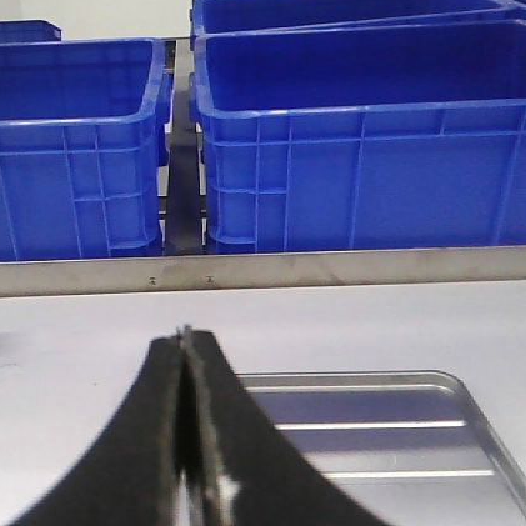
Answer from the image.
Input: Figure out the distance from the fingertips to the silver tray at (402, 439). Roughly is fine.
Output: About 33 centimetres.
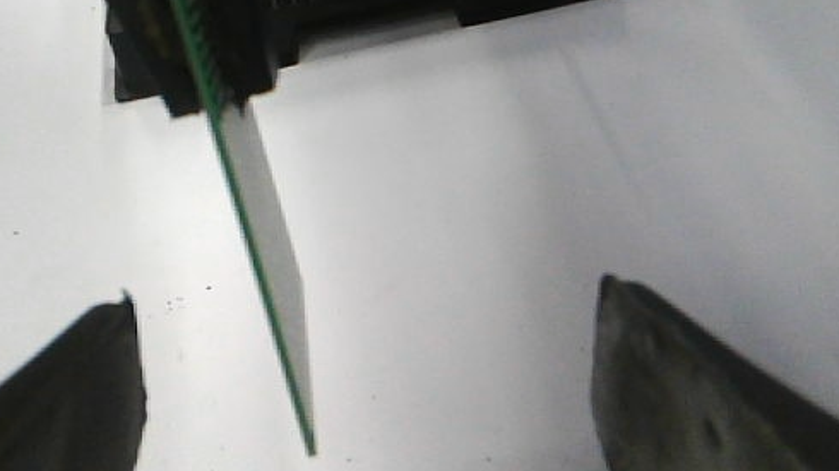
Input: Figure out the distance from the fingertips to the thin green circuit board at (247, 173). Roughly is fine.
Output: About 4 centimetres.
